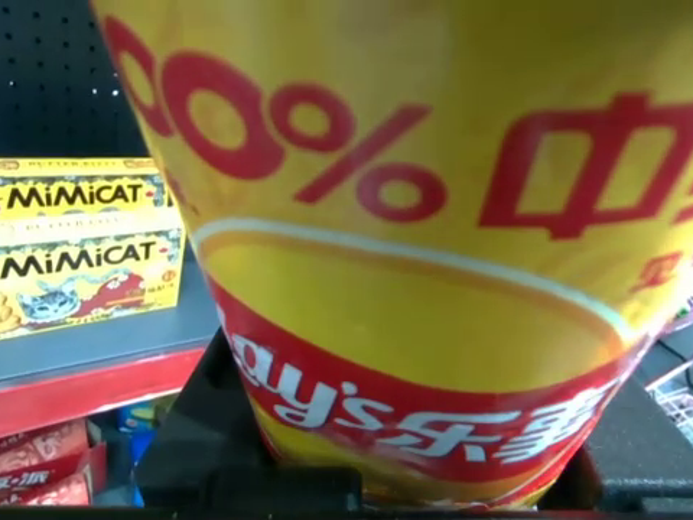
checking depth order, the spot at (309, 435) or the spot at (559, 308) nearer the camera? the spot at (559, 308)
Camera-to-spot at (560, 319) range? 47 millimeters
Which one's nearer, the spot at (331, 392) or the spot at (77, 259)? the spot at (331, 392)
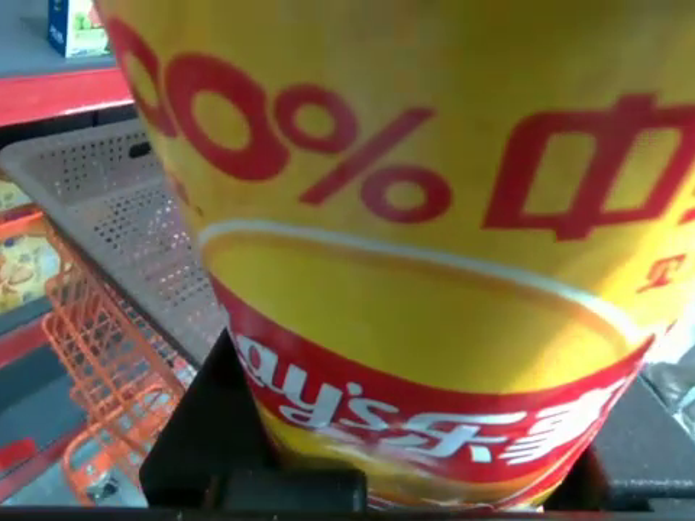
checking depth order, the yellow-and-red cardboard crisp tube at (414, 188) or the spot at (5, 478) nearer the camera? the yellow-and-red cardboard crisp tube at (414, 188)
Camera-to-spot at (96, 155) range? 527 millimeters
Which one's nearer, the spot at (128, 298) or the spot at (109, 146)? the spot at (128, 298)
